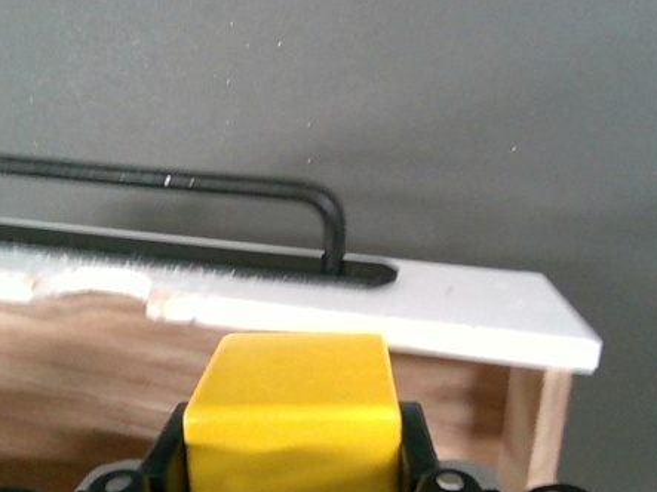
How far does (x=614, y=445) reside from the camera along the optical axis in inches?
14.69

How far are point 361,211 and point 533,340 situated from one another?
189 millimetres

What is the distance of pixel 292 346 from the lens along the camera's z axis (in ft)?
0.556

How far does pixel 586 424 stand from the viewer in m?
0.372

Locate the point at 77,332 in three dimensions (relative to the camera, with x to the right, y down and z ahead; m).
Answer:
(-0.114, 0.040, 0.261)

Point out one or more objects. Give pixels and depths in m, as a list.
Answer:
- small bright yellow cube (292, 466): 0.136 m

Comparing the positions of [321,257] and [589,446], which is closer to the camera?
[321,257]

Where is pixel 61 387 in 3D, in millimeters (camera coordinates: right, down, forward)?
(-125, 66, 268)

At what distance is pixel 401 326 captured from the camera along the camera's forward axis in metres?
0.181

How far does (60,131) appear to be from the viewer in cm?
36.4

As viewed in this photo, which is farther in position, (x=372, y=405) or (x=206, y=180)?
(x=206, y=180)

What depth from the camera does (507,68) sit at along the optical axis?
32.6 cm

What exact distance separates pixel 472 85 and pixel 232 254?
188mm

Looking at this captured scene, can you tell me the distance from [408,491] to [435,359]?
0.128 m

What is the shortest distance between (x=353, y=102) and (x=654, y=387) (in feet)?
0.850

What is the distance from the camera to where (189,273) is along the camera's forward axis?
20.6 cm

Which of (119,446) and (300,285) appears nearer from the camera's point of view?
(300,285)

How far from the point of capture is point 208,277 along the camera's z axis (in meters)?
0.202
